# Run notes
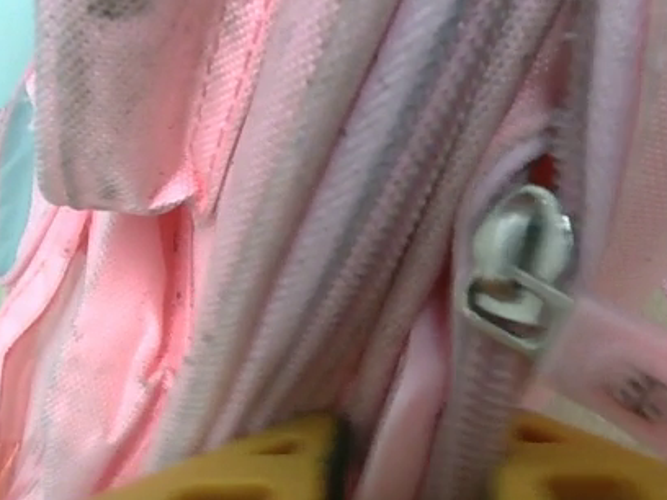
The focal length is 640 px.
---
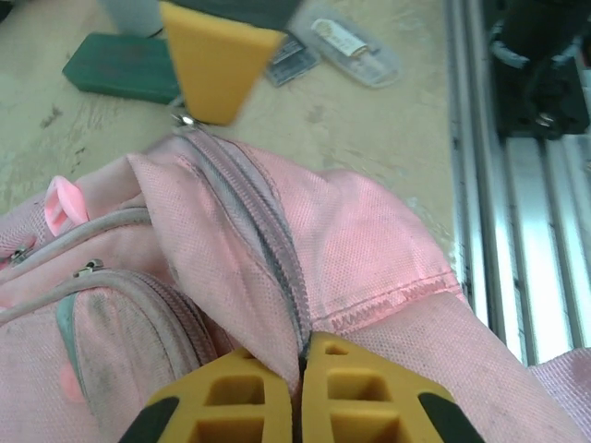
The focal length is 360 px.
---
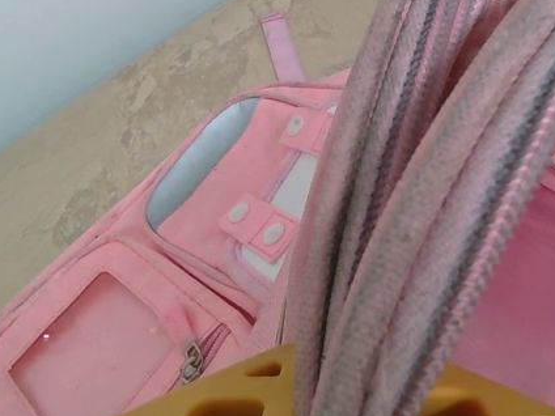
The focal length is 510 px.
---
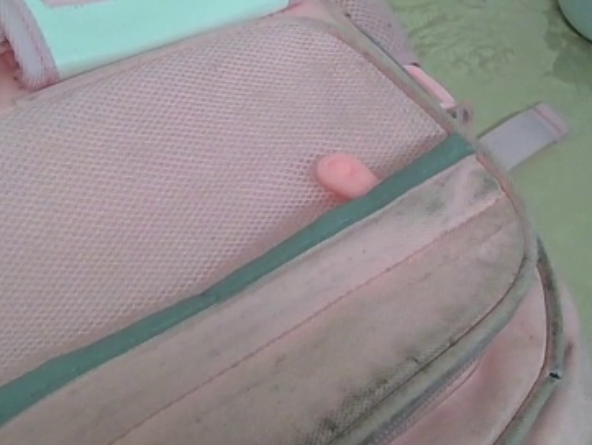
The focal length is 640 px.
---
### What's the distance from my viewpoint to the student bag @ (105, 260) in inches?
approximately 7.2 inches

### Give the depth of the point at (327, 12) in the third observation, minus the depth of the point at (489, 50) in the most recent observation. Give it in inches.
4.0 inches

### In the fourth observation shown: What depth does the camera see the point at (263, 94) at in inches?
approximately 9.0 inches

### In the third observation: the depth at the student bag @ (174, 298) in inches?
approximately 11.5 inches

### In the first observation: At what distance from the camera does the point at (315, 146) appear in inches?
approximately 2.8 inches

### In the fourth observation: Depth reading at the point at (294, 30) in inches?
approximately 9.5 inches

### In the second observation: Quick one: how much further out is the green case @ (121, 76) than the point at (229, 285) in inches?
approximately 11.9 inches

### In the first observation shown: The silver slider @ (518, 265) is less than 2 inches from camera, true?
no

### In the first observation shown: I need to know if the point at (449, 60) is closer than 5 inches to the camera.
yes

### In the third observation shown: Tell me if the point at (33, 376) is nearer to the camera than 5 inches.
no

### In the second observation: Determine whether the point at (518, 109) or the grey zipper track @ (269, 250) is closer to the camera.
the grey zipper track @ (269, 250)

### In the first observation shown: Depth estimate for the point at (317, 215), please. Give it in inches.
approximately 3.0 inches

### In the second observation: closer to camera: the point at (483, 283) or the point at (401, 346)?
the point at (401, 346)

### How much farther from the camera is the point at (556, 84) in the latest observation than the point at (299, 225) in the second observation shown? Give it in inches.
12.6 inches

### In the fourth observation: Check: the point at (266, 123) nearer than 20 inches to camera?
yes

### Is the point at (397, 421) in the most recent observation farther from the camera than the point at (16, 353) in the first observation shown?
no

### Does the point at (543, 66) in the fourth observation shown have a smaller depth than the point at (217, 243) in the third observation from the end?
no

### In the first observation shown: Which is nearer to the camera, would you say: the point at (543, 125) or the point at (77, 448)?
the point at (543, 125)

